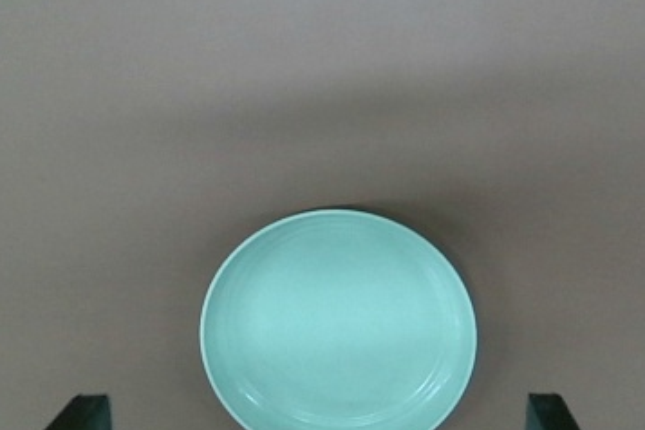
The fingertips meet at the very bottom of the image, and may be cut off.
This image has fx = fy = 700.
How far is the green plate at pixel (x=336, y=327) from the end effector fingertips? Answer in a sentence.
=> I estimate 36.8 cm.
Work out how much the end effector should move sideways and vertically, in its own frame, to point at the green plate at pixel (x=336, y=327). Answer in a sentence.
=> Shift 1.1 cm to the left and 10.6 cm down.
